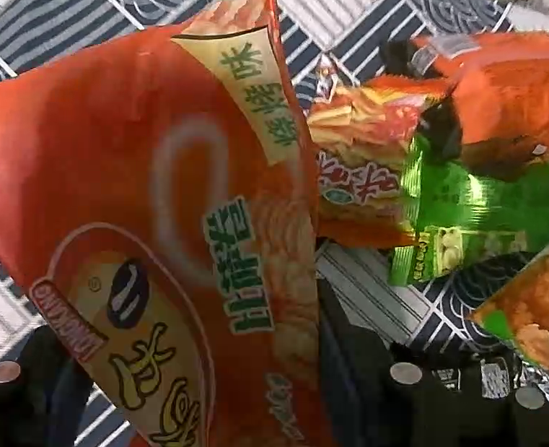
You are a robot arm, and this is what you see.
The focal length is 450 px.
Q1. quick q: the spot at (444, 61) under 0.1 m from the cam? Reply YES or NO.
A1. NO

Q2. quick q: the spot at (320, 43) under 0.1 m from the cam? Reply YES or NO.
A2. NO

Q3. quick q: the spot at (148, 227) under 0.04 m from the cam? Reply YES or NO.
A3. NO

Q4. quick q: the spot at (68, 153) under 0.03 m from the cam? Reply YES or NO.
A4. NO

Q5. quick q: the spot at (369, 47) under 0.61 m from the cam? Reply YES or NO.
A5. YES

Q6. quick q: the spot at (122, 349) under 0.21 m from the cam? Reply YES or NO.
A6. YES

